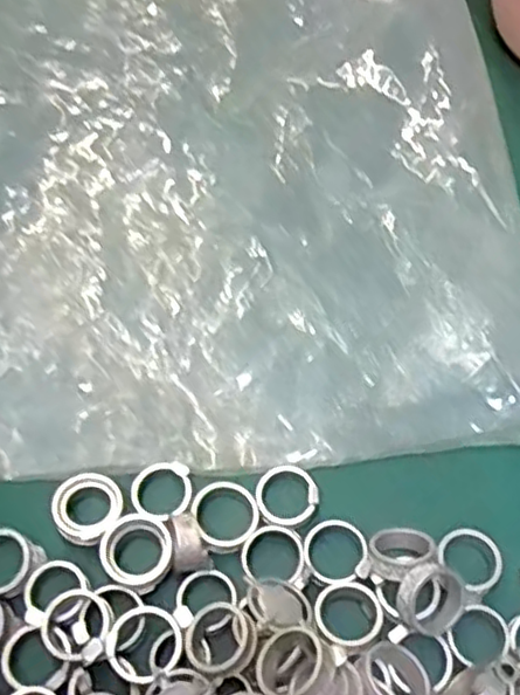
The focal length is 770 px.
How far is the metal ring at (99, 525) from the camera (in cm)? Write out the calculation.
Opposite edges: (89, 472), (89, 546)
Real span ≈ 3.0 cm
Span in the image = 546 − 472 = 74 px
Depth = focal length × real span ÷ span in the image = 770 × 3.0 ÷ 74 = 31.2 cm
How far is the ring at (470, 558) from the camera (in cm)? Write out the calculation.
Opposite edges: (449, 532), (497, 584)
Real span ≈ 2.8 cm
Span in the image = √((497 − 449)² + (584 − 532)²) = 71 px
Depth = focal length × real span ÷ span in the image = 770 × 2.8 ÷ 71 = 30.4 cm
